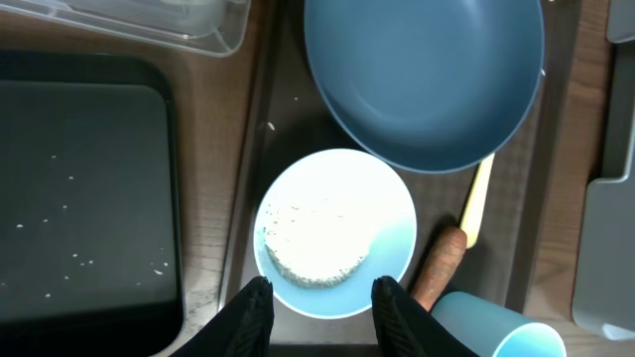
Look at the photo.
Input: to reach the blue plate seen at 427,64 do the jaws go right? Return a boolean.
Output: true
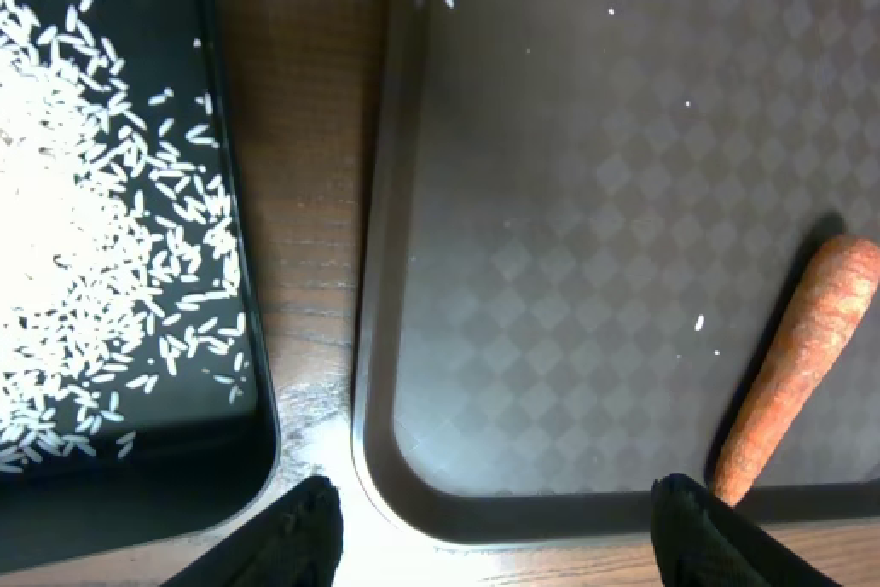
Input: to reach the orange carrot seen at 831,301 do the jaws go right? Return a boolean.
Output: true
